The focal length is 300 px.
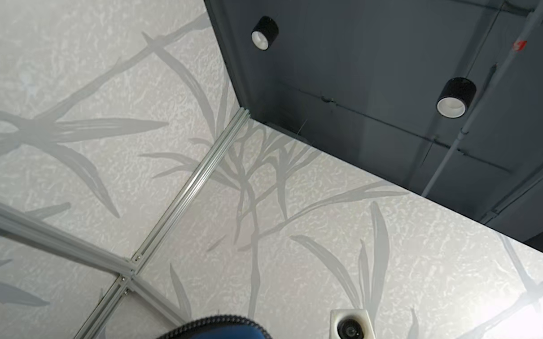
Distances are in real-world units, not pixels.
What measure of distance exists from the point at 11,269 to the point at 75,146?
0.25 meters

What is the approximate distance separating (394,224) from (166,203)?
62.0cm

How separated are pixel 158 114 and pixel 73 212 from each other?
0.883 ft

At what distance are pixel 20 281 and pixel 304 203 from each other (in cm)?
65.6

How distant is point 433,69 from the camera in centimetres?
287.1

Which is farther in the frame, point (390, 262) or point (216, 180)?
point (216, 180)

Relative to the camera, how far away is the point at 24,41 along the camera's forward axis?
450 mm

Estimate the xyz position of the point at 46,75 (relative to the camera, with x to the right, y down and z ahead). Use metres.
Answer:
(-0.360, -0.139, 0.490)

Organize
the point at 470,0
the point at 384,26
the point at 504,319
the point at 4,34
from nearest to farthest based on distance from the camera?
1. the point at 4,34
2. the point at 504,319
3. the point at 470,0
4. the point at 384,26

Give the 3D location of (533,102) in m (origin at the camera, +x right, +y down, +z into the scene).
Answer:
(2.109, -0.487, 2.553)

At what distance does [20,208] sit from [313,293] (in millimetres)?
625

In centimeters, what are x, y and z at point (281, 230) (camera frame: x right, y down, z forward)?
(2.7, 15.8, 81.5)

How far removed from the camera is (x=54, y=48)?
488mm

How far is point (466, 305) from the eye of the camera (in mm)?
665

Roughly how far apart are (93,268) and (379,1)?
2.85m

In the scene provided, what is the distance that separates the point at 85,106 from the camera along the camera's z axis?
22.17 inches

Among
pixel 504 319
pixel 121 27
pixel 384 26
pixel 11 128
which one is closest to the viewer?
pixel 11 128

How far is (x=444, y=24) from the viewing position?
254.7 cm

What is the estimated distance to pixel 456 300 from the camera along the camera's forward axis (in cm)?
67.3

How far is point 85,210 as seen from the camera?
2.080ft

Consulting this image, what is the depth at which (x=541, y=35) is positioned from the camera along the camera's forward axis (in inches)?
87.09

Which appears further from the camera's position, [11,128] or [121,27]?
[121,27]
